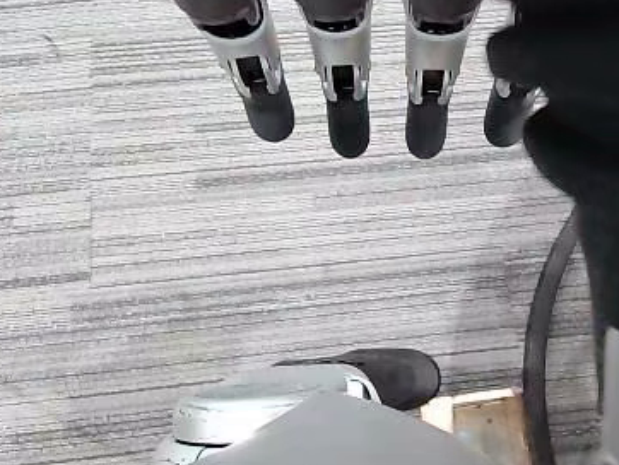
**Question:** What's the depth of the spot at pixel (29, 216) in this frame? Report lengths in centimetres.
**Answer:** Looks like 66.8 cm.

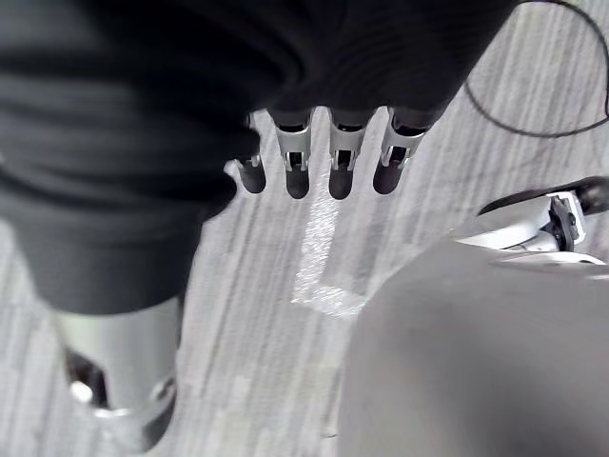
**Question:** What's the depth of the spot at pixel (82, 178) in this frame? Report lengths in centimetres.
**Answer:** Looks like 4.7 cm.

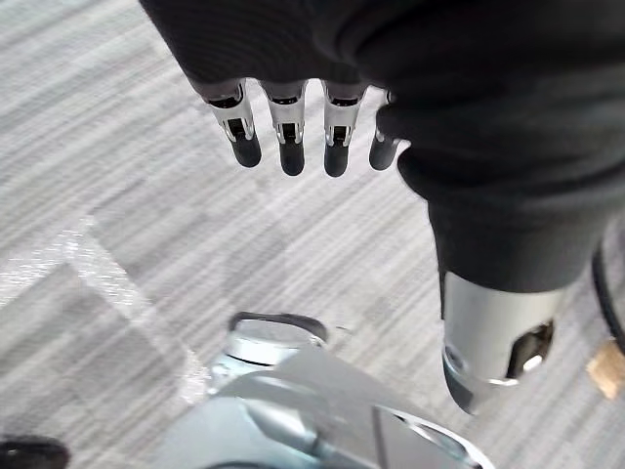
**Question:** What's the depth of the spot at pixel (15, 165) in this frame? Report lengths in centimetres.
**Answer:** Looks like 53.0 cm.

